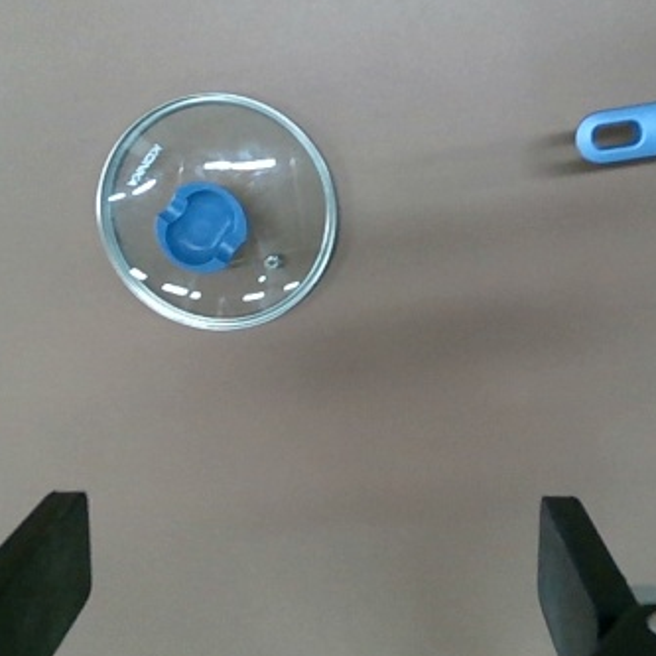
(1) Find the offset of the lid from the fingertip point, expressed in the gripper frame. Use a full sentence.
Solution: My fingers reach the lid once I move 88 mm to the left, 44 mm up and 342 mm forward.
